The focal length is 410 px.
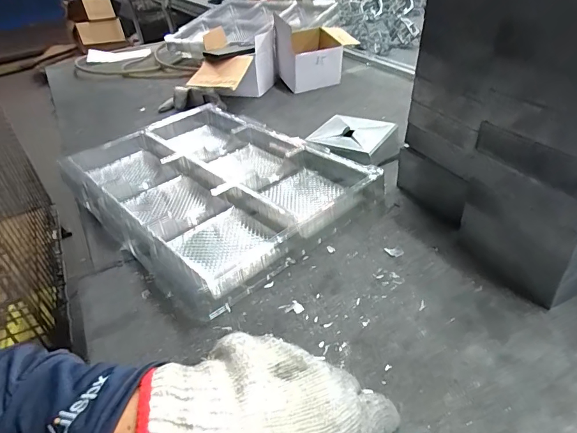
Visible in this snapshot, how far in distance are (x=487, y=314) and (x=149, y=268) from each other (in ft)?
1.345

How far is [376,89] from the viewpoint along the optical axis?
0.946 meters

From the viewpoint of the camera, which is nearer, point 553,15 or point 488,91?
point 553,15

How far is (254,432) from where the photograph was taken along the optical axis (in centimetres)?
20.0

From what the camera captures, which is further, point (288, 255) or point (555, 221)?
point (288, 255)

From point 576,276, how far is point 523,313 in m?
0.063

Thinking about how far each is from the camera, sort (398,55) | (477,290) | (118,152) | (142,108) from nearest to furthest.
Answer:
(477,290) → (118,152) → (142,108) → (398,55)

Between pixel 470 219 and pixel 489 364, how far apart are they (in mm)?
177

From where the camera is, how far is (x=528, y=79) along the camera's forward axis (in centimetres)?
37.2

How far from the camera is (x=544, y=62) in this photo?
1.160 ft

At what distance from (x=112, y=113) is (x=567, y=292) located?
1046 millimetres

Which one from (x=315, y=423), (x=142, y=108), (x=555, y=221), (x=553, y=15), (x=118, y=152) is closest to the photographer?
(x=315, y=423)

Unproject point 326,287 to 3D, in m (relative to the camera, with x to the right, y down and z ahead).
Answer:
(0.045, 0.085, 0.482)

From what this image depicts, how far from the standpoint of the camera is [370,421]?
22.7cm

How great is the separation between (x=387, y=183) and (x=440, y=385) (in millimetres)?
347

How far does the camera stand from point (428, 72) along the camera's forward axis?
1.693ft

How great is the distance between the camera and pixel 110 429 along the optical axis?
0.203 meters

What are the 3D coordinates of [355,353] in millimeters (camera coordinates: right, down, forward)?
(68, 138, 408)

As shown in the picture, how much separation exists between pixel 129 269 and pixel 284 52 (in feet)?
2.294

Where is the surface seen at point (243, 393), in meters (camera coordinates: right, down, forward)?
(-0.024, 0.093, 0.214)

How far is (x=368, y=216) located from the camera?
0.582 m

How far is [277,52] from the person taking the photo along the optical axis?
1002mm

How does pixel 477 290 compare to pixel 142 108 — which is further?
pixel 142 108
